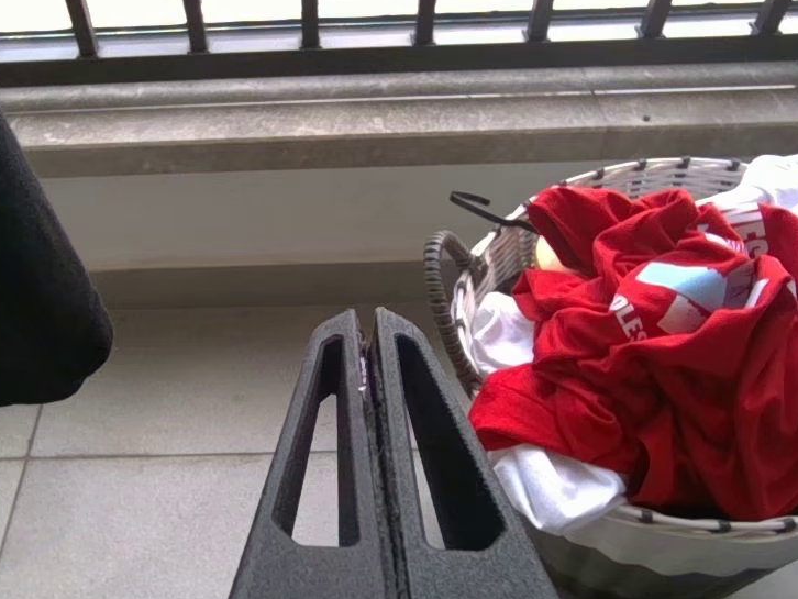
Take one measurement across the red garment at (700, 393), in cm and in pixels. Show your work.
Real size ≈ 20.1 cm
Opposite edges: (667, 510), (753, 209)
Apparent size = √((753 − 667)² + (510 − 209)²) = 313 px
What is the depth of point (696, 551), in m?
0.46
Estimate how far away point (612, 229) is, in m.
0.47
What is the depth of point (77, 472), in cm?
85.3
